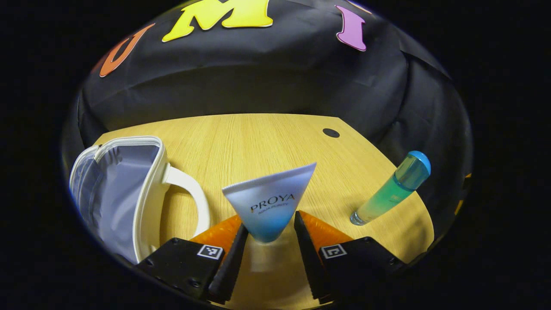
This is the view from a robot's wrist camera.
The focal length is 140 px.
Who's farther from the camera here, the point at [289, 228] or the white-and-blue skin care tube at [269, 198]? The point at [289, 228]
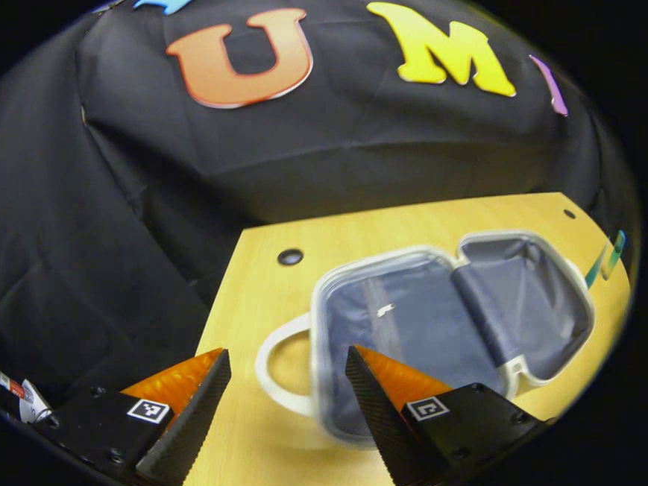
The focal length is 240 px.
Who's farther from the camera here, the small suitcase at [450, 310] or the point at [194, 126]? The point at [194, 126]
